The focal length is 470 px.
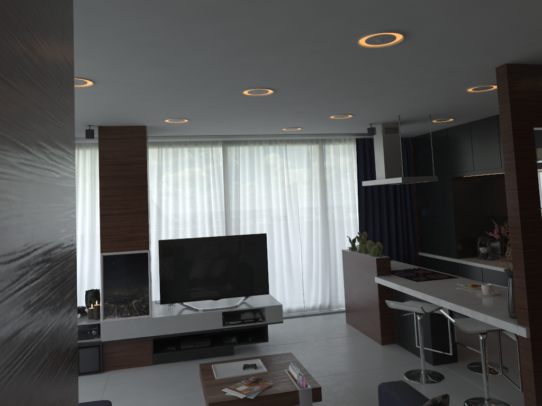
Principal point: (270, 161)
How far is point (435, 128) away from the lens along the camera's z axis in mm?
6431

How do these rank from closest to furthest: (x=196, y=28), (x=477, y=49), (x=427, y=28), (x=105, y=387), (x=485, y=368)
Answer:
(x=196, y=28) < (x=427, y=28) < (x=477, y=49) < (x=485, y=368) < (x=105, y=387)

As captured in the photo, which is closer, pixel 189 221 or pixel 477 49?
pixel 477 49

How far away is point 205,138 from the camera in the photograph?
6.41 meters

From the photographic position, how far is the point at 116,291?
4.87 metres

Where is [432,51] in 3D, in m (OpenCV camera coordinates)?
(1.00, -0.68, 2.88)

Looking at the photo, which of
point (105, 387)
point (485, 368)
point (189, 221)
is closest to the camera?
point (485, 368)

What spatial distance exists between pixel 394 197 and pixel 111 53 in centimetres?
550

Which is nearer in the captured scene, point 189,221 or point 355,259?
point 355,259

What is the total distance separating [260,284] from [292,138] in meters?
2.29

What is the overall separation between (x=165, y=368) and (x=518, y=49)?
4.30m

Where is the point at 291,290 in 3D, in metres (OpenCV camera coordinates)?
(0.30, 1.88, 6.80)

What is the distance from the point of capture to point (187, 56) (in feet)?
9.03

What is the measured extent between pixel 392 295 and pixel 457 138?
2341 mm

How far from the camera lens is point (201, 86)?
11.4ft

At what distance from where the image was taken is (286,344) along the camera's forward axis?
212 inches

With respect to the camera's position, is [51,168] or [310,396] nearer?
[51,168]

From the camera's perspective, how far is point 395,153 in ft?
19.0

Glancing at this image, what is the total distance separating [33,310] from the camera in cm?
62

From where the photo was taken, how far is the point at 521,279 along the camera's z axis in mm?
3155

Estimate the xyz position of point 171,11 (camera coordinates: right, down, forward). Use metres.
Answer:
(-0.44, -0.67, 2.10)

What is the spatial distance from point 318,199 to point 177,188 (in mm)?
2120

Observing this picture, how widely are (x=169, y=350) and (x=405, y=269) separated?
9.39ft
